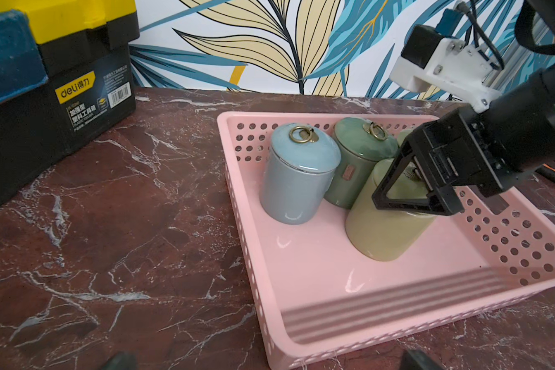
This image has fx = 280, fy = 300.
### Where would you grab the olive canister at <382, 228>, its left or right side, to pull it in toward the middle of the image?
left

### In a horizontally flipped copy of this photo, is the blue canister at <295, 182> to the right or left of the olive canister at <382, 228>?
right

### Turned upside down, would this picture show the green canister at <356, 160> on the gripper's left?
yes

